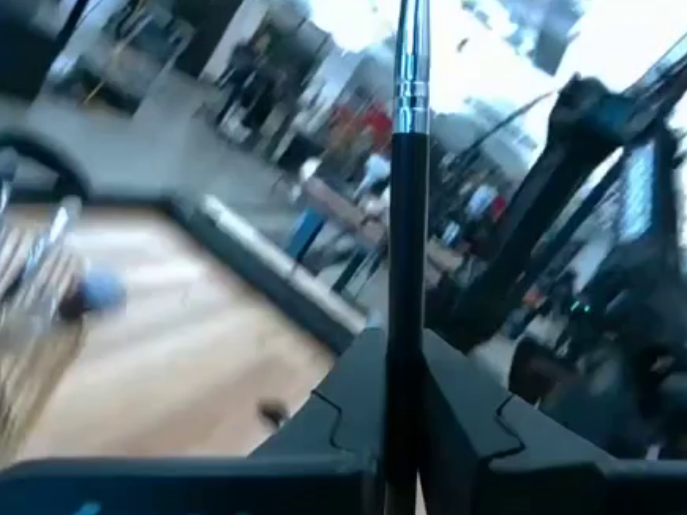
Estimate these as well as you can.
Prompt: Compare the depth of pixel (212,158) and pixel (62,29); which is closer to the camera? Answer in a sentence.
Response: Between pixel (212,158) and pixel (62,29), the lens is nearest to pixel (62,29).

Prompt: If I'm looking through this camera, how far away is pixel (166,79)? Answer in a sentence.
Response: The distance between the camera and pixel (166,79) comes out to 4.48 meters.

Prompt: For the log: distance between pixel (62,29) and pixel (209,141)? Answer in a sentence.
Response: The distance separating pixel (62,29) and pixel (209,141) is roughly 1.52 meters.

Prompt: At what distance from the camera does pixel (209,141) appear? Answer in a sentence.
Response: Seen from the camera, pixel (209,141) lies at a depth of 4.58 meters.

Prompt: Let me check the distance from pixel (262,135) to pixel (248,81). Answer in a sentence.
Response: The real-world distance between pixel (262,135) and pixel (248,81) is approximately 0.48 meters.

Prompt: What depth would a depth sensor at the camera report for pixel (248,81)? Answer in a sentence.
Response: The distance between the camera and pixel (248,81) comes out to 4.62 meters.

